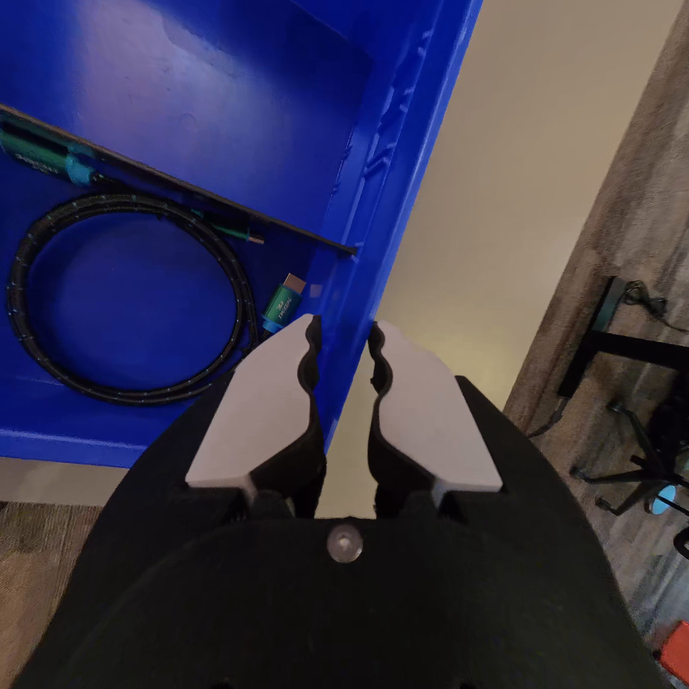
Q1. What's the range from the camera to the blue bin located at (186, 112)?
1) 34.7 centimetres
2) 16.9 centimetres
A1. 2)

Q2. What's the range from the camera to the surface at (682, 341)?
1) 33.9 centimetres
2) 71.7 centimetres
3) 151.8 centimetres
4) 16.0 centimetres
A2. 3)

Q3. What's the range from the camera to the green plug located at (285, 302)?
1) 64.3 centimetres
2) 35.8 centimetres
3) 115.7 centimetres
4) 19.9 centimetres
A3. 4)

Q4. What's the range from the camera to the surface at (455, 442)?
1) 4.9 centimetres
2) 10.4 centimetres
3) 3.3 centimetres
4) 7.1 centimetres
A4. 4)

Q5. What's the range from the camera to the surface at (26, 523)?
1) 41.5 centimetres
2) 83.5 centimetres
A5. 2)

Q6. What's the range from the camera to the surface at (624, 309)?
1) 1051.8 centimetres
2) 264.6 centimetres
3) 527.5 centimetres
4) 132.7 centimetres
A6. 4)

